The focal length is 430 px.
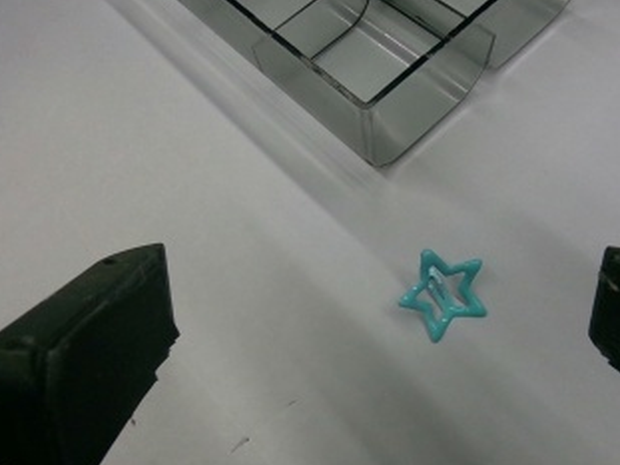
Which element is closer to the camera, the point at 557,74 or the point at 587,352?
the point at 587,352

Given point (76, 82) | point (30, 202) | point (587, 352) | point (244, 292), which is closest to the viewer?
point (587, 352)

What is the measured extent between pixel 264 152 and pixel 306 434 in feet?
0.340

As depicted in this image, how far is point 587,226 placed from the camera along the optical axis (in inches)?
5.50

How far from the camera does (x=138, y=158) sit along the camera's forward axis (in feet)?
0.604

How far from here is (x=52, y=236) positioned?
17.8 centimetres

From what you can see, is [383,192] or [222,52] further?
[222,52]

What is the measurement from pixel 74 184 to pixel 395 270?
135mm

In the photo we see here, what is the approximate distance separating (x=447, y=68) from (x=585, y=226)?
0.071 metres

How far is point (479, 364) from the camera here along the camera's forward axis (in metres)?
0.131

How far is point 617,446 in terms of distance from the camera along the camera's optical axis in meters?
0.116

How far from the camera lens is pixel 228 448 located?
13.6 centimetres

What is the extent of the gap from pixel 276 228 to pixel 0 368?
108 mm

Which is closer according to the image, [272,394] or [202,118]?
[272,394]

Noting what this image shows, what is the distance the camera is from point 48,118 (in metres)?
0.202

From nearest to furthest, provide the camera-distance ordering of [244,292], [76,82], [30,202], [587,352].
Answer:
1. [587,352]
2. [244,292]
3. [30,202]
4. [76,82]

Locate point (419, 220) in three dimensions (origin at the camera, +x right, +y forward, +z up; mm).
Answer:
(39, 152, 4)

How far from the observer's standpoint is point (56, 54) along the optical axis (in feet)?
0.710

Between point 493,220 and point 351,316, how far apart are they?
59 mm

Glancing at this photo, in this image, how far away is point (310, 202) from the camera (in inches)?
6.39

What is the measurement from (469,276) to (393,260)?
0.026m

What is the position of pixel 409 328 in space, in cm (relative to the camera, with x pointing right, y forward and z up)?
(3.3, 13.9, -3.1)

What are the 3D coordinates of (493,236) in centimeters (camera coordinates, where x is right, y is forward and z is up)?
(6.3, 14.4, -0.1)
